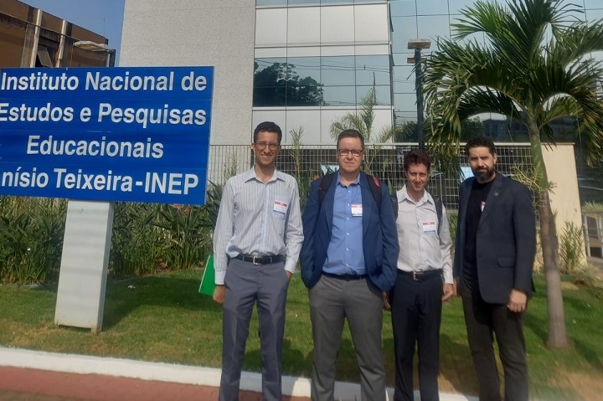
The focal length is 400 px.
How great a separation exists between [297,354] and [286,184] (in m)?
1.93

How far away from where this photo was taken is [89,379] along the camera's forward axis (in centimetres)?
355

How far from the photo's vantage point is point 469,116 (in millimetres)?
4500

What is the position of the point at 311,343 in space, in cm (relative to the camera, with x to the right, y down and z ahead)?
(10, 153, 424)

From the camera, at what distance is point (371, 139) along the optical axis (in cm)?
1230

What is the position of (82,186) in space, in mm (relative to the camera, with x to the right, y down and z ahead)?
(-2538, -165, 4590)

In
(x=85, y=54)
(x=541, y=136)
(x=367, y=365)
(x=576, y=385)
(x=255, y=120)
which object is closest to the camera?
(x=367, y=365)

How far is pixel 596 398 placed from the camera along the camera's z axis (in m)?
3.09

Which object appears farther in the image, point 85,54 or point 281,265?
point 85,54

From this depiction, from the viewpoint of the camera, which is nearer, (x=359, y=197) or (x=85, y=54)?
(x=359, y=197)

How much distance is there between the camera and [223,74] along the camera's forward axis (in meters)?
16.8

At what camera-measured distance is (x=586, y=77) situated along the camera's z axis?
151 inches

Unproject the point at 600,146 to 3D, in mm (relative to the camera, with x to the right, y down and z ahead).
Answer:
(2994, -536, 3961)

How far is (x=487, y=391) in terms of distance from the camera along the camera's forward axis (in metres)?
2.81

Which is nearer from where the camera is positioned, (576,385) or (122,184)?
(576,385)

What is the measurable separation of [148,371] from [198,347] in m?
0.58

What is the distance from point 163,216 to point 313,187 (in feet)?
21.6

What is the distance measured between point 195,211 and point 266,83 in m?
9.23

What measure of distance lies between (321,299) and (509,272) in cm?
128

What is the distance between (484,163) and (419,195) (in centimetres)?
50

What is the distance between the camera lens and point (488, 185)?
2.88m

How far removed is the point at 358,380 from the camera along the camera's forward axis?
3422 millimetres

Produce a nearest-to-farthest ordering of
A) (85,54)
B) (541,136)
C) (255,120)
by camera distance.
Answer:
(541,136) < (255,120) < (85,54)
